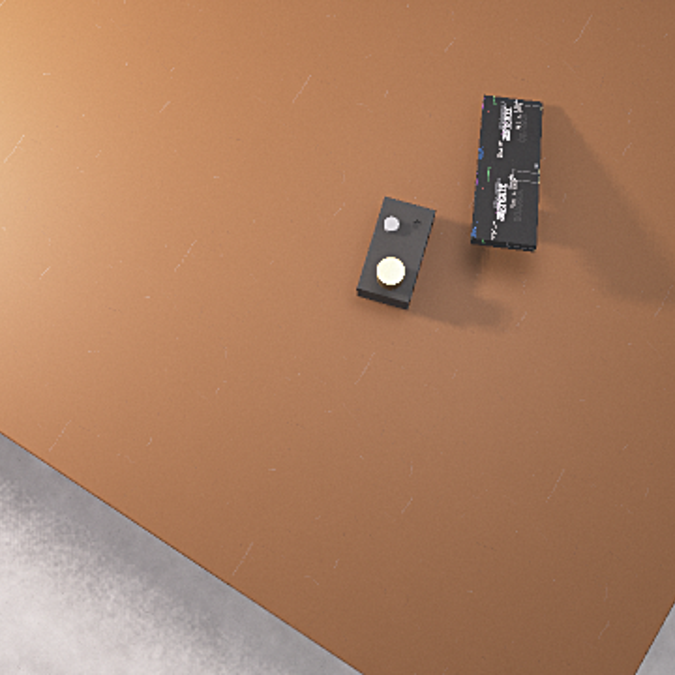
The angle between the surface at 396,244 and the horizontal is 0 deg.
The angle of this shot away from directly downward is 12 deg.
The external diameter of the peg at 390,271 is 2.9 cm.
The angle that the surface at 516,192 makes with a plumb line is 70 deg.
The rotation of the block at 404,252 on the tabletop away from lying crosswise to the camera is 73 deg.
